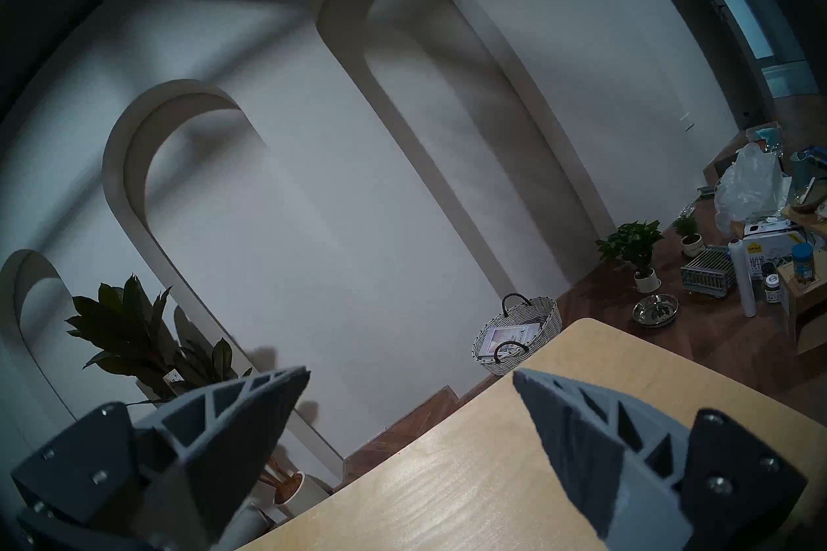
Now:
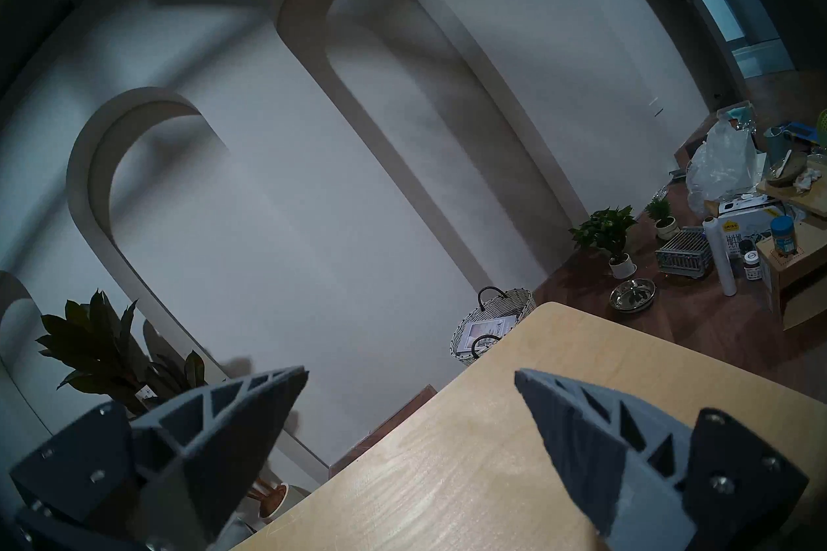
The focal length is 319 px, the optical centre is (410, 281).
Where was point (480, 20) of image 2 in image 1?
[518, 28]
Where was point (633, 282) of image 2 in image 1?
[657, 298]
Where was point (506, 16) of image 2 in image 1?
[544, 25]
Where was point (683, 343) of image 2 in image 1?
[701, 362]
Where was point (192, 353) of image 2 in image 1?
[221, 341]
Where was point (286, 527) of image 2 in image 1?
[329, 512]
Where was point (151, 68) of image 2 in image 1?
[192, 61]
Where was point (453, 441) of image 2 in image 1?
[494, 440]
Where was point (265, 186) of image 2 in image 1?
[301, 184]
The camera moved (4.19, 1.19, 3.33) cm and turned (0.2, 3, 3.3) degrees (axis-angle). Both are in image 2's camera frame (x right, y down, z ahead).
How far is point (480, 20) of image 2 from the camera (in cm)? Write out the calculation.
Same point in image 1: (518, 28)
Lens distortion: too large to triangulate
Depth by eye ~ 147.5 cm
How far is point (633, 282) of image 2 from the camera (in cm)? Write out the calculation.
Same point in image 1: (657, 298)
Lens distortion: too large to triangulate
Depth by eye ~ 134.5 cm
